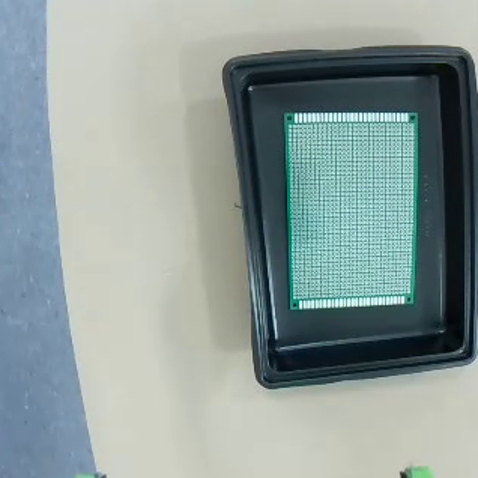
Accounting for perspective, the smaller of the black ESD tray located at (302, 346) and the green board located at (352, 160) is the green board.
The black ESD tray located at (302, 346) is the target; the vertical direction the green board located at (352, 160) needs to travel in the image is down.
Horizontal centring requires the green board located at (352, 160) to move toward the left.
